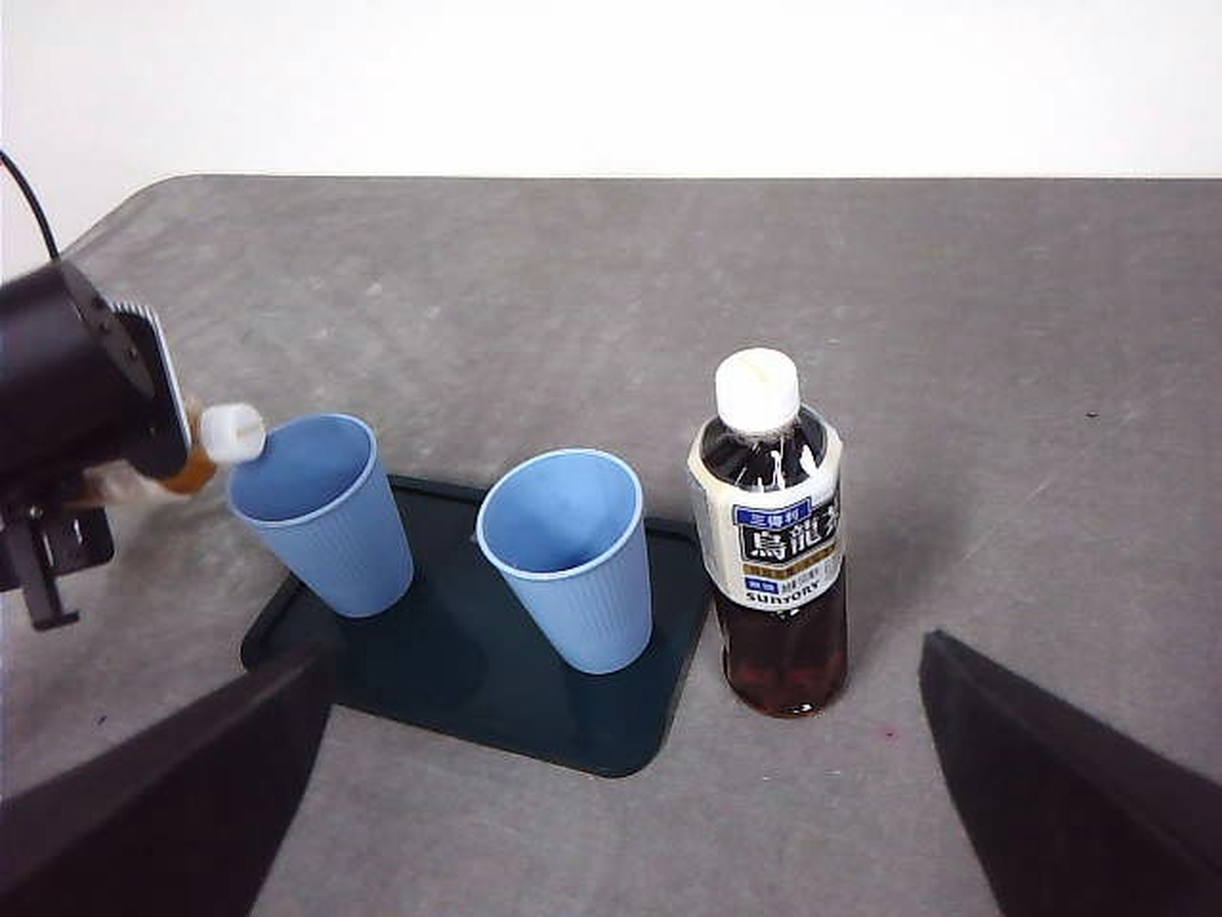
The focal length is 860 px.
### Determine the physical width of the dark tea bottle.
5.7 cm

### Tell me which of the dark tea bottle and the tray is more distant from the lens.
the tray

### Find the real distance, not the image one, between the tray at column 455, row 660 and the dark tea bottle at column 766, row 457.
25.6 cm

